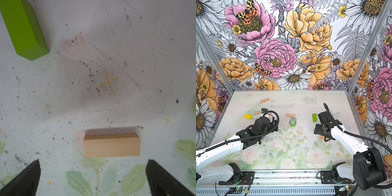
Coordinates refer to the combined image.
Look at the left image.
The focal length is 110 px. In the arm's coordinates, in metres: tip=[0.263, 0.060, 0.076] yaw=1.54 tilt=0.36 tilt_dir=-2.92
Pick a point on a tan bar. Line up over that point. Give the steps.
Tan bar: at (111, 145)
Spot straight below the gripper: (96, 138)
Gap right in the image ≈ 0.020 m
Gap up in the image ≈ -0.007 m
Image right, in the arm's axes = (cos(yaw), sin(yaw)) = (cos(1.54), sin(1.54)) = (0.031, 1.000)
Image up, in the arm's axes = (-sin(yaw), cos(yaw)) = (-1.000, 0.031)
Move = gap right × image right + gap up × image up = 0.020 × (0.031, 1.000) + (-0.007) × (-1.000, 0.031) = (0.008, 0.020) m
New position = tip + move = (0.263, 0.060) + (0.008, 0.020) = (0.271, 0.080) m
Length of the move = √(0.008² + 0.020²) = 0.022 m
Lined up already (within 0.02 m)? 0.022 ≥ 0.02, so no
